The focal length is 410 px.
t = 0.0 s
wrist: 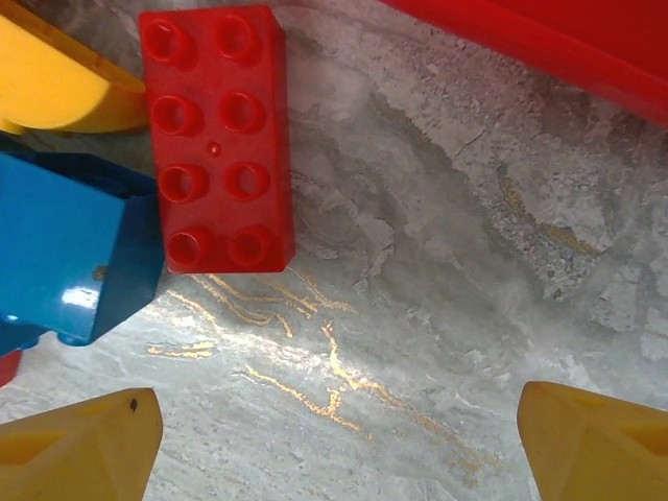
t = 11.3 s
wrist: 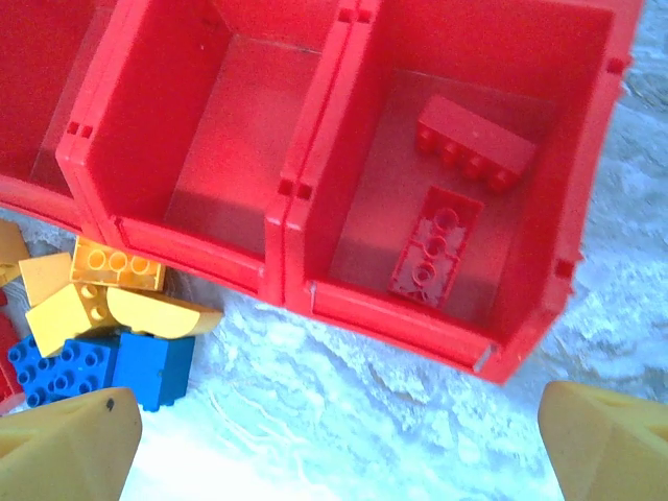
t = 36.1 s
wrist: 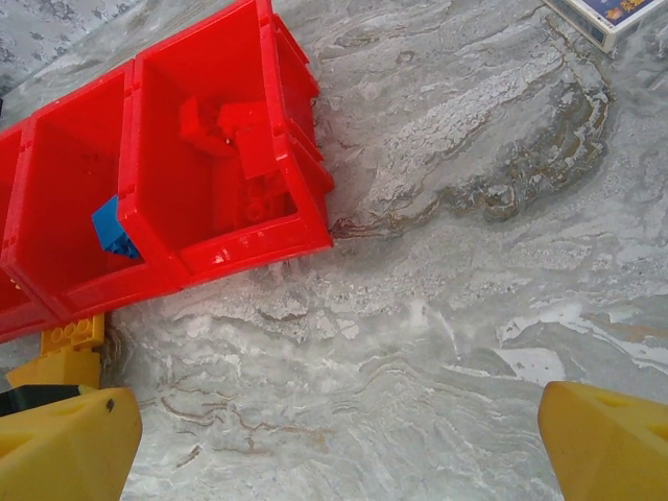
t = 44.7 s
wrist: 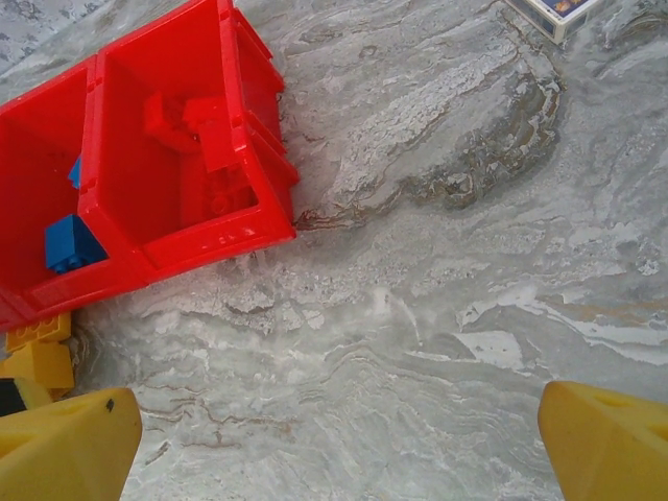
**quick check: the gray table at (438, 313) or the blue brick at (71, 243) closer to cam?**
The gray table.

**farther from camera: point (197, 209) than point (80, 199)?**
Yes.

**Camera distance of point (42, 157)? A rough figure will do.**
37 cm.

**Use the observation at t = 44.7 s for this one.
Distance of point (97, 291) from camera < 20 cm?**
No.

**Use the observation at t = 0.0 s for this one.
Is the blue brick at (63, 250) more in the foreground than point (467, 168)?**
Yes.

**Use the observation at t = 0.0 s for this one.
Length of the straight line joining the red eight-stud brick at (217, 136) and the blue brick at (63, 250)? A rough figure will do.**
5 cm.

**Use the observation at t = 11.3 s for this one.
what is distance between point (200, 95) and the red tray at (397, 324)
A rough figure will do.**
20 cm.

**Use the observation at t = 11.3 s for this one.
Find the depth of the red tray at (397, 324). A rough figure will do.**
20 cm.

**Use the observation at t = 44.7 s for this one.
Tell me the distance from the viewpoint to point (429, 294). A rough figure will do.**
25 cm.

